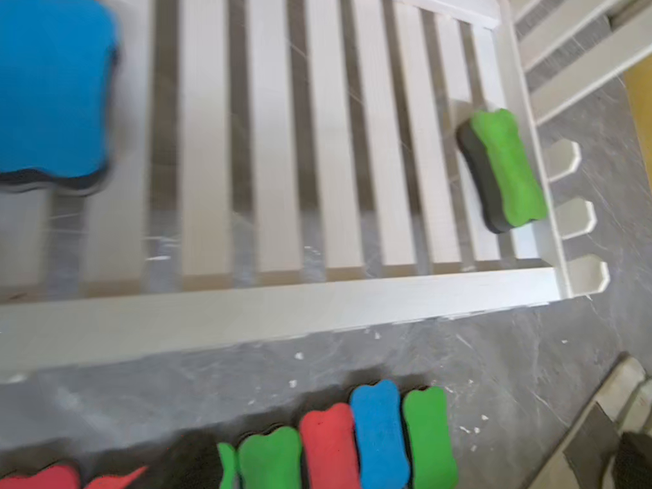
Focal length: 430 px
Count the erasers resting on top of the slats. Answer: There are two erasers resting on the slats.
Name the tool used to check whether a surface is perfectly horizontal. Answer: A spirit level
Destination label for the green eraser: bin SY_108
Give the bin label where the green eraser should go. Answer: The green eraser should go in bin SY_108.
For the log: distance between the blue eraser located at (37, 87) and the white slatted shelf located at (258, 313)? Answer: 4.2 in
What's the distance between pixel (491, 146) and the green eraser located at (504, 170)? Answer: 0.6 in
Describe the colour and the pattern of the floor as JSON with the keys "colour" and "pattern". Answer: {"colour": "grey", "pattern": "marbled"}
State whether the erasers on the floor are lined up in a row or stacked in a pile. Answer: Lined up in a row
